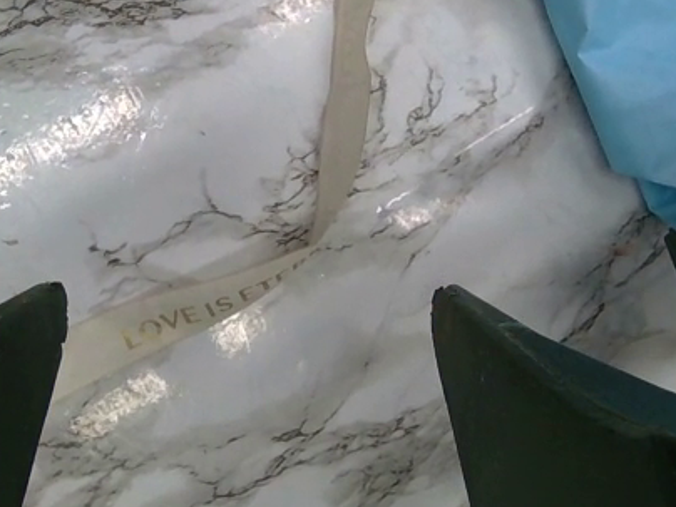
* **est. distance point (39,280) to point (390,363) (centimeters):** 16.3
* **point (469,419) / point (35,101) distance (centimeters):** 21.4
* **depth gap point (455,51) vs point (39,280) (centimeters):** 4.0
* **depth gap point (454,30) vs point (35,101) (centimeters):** 4.9
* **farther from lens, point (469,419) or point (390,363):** point (390,363)
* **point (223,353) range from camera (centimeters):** 29.1
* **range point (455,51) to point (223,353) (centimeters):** 17.4
